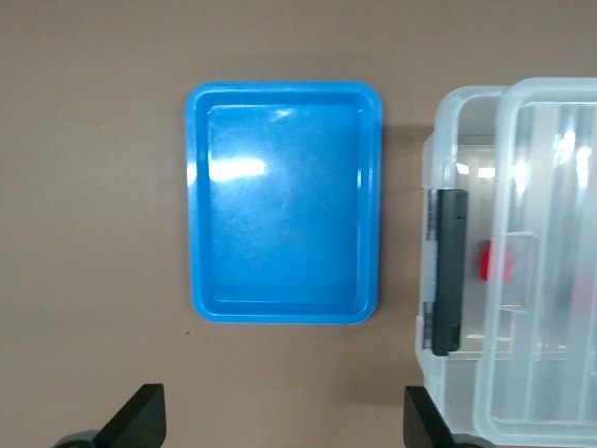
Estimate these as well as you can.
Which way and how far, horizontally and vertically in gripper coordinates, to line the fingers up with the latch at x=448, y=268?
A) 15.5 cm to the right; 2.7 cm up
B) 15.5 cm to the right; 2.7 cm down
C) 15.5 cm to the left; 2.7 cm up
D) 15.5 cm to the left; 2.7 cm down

A) 15.5 cm to the right; 2.7 cm up

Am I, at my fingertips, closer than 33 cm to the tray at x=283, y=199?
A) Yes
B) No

B) No

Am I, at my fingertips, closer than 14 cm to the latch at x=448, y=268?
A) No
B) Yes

A) No

